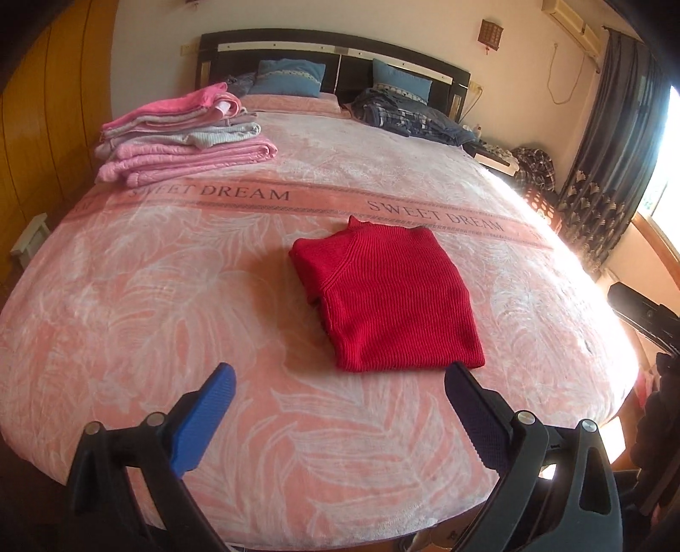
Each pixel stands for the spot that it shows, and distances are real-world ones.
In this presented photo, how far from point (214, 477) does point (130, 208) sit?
21.45 inches

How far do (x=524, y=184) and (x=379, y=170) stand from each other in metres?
1.776

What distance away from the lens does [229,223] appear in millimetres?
426

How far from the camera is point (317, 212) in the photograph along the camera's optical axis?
490mm

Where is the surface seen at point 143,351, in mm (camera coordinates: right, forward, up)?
(-237, 243, -76)

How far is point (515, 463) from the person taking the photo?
0.044m

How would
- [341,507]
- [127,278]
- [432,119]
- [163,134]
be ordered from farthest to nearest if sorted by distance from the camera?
[432,119]
[163,134]
[127,278]
[341,507]

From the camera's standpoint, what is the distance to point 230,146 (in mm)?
541

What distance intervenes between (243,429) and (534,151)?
264.8 centimetres

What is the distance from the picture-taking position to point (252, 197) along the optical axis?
0.494 m

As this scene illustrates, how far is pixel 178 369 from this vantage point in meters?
0.243

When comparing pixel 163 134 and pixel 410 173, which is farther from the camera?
pixel 410 173

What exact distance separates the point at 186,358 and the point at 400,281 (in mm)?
290

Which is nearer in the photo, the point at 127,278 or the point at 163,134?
the point at 127,278

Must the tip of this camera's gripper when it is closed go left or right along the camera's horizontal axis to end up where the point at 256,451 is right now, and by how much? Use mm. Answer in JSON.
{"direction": "left", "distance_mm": 79}

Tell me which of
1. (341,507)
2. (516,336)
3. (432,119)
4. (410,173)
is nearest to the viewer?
(341,507)

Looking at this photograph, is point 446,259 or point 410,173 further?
point 410,173

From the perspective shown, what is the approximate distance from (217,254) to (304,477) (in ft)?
1.068

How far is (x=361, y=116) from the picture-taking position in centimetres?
119.8

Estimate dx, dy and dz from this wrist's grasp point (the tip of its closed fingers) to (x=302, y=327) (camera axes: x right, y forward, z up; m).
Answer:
(-0.044, 0.183, -0.013)

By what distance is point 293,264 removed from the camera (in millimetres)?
383

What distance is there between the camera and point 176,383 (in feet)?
0.763

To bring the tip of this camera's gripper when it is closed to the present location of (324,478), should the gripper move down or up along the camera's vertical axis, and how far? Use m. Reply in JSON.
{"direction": "down", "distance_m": 0.146}

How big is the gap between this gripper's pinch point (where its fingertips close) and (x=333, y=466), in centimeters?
15.9

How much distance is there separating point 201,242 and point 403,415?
15.24 inches

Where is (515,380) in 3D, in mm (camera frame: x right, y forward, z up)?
(263, 305, -137)

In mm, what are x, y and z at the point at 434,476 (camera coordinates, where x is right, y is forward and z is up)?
(101, 210, -199)
